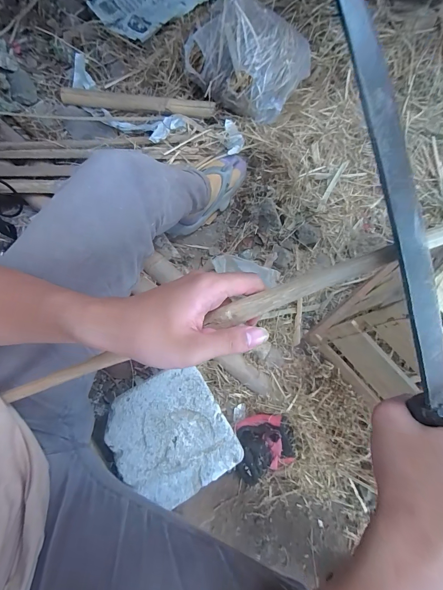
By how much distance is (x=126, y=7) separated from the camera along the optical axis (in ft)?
3.200

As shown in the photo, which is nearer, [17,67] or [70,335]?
[70,335]

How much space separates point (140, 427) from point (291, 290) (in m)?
0.389

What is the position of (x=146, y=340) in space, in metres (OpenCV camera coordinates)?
(-0.057, 0.034, 0.213)

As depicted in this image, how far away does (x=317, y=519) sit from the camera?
58.5 cm

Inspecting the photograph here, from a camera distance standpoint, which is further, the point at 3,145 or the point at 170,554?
the point at 3,145

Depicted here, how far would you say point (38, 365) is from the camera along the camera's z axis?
321 mm

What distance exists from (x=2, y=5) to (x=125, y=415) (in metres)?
1.444

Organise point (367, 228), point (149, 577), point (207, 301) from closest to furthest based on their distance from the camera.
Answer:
1. point (207, 301)
2. point (149, 577)
3. point (367, 228)

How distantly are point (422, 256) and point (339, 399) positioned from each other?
0.442m

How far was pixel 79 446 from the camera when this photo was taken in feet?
1.296

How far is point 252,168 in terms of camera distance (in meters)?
0.836

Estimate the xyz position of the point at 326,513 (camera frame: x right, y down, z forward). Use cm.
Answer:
(18.8, 40.5, 58.8)

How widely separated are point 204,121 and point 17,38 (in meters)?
0.731

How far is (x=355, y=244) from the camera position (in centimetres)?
77.6

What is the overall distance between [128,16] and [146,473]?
134.8 cm

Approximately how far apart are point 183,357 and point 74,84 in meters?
1.039

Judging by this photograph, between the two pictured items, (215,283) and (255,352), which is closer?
(215,283)

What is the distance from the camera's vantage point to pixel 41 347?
1.059ft

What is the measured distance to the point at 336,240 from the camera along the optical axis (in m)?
0.798

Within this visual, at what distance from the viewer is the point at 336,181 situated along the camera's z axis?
825 mm

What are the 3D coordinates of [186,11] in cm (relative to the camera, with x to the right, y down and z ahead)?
(-12.4, -97.3, 97.0)

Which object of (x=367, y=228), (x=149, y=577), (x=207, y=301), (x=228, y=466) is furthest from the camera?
(x=367, y=228)
